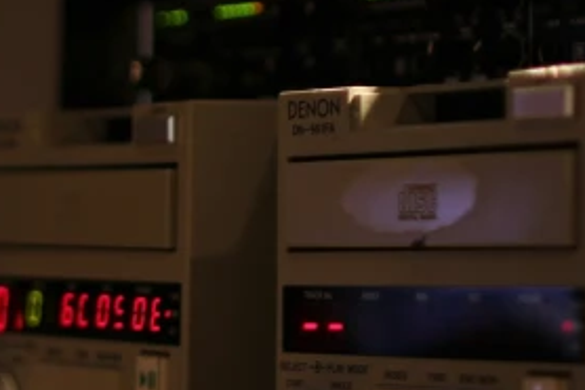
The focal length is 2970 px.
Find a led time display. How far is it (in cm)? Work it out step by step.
Pixel: (438, 323)
Edges: (283, 319), (583, 325)
Apparent span = sqrt((583 - 283)**2 + (325 - 319)**2) = 300 px
Actual span ~ 10.4 cm
Distance from the camera = focal length * actual span / apparent span = 2970 * 10.4 / 300 = 103.0 cm
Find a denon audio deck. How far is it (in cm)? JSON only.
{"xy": [123, 300], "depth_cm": 113.1}
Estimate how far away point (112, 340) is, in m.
1.132
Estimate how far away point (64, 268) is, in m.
1.155
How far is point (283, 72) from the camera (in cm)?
117.8
